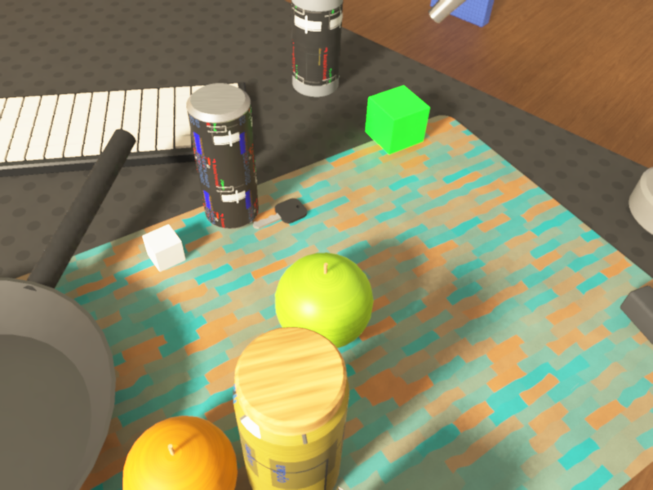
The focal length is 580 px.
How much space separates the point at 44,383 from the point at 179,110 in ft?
1.12

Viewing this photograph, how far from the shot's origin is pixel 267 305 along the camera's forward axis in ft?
1.67

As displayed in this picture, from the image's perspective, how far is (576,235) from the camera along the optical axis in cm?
57.5

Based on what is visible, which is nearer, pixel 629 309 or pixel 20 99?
pixel 629 309

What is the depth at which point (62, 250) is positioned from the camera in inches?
18.87

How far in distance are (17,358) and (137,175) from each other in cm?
22.8

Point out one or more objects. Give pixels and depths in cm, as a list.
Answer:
- jar (291, 409): 30.0 cm
- key (285, 213): 57.8 cm
- can (224, 153): 49.2 cm
- block (164, 247): 51.4 cm

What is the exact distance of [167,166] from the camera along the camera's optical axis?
0.63m

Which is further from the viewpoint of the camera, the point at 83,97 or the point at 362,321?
the point at 83,97

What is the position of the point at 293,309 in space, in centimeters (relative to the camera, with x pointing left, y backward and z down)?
(2.5, -43.7, 4.8)

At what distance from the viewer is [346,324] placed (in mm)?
436

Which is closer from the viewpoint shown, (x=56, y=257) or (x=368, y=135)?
(x=56, y=257)

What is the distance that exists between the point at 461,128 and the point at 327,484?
1.485ft

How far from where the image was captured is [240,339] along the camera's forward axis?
0.48m

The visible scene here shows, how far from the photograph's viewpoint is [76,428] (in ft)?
1.39

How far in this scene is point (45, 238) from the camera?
1.813 ft

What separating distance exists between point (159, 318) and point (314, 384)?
0.754 feet

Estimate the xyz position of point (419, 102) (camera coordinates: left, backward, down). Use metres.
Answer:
(-0.101, -0.635, -0.156)
